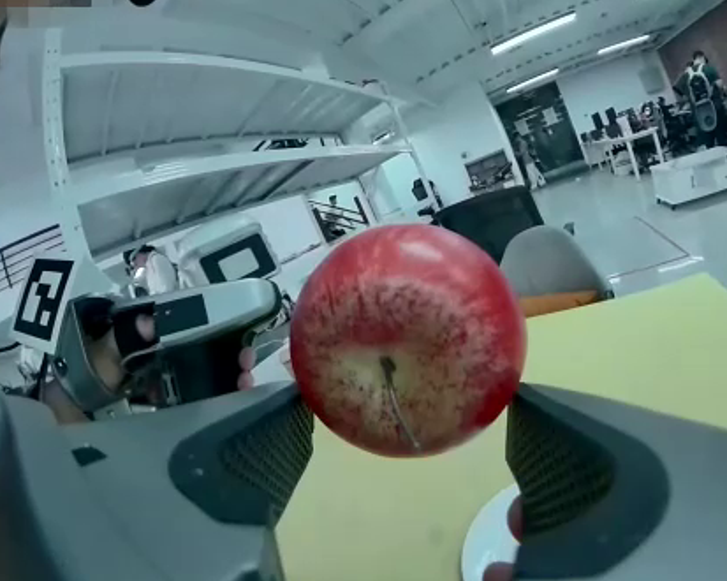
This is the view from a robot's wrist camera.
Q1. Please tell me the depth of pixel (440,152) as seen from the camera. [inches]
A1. ~165.2 inches

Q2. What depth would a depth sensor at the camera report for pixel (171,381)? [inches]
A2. ~6.7 inches

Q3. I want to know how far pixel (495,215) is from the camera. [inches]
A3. ~39.9 inches

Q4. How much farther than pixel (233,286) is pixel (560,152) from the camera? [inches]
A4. ~129.0 inches

